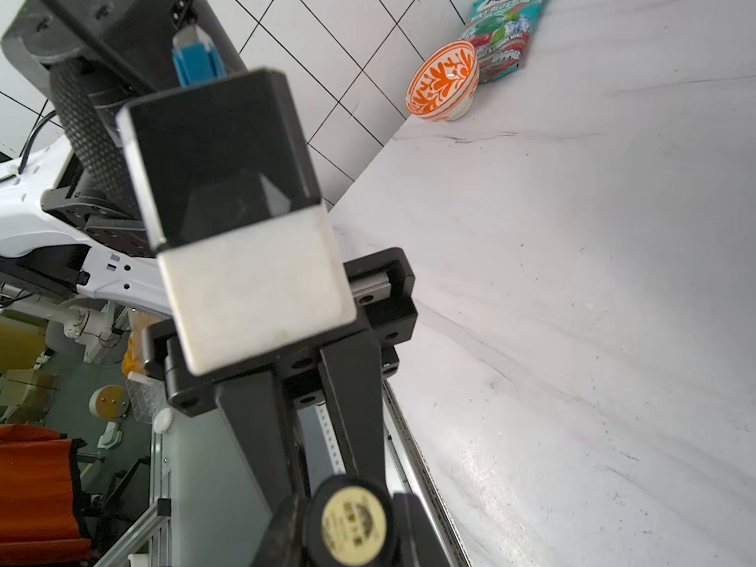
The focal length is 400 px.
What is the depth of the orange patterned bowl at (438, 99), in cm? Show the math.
True size ≈ 12.0 cm
Opposite edges: (432, 120), (455, 41)
Apparent size = √((455 - 432)² + (120 - 41)²) = 82 px
Depth = focal length · true size / apparent size = 400 · 12.0 / 82 = 58.5 cm
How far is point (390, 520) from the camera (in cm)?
7.5
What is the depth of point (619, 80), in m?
0.446
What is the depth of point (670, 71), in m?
0.412
